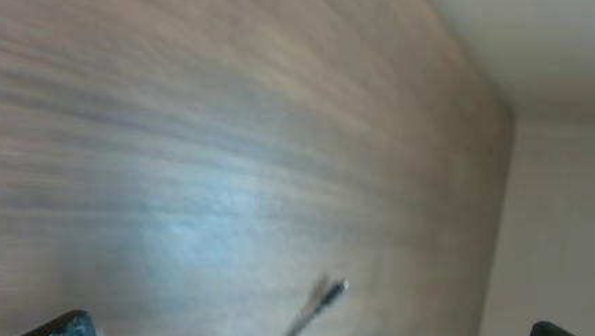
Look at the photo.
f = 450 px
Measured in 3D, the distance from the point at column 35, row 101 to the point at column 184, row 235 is 0.11 meters.
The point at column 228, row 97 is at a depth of 0.29 meters.
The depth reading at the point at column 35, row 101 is 0.20 meters.
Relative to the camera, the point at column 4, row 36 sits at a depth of 0.19 meters.
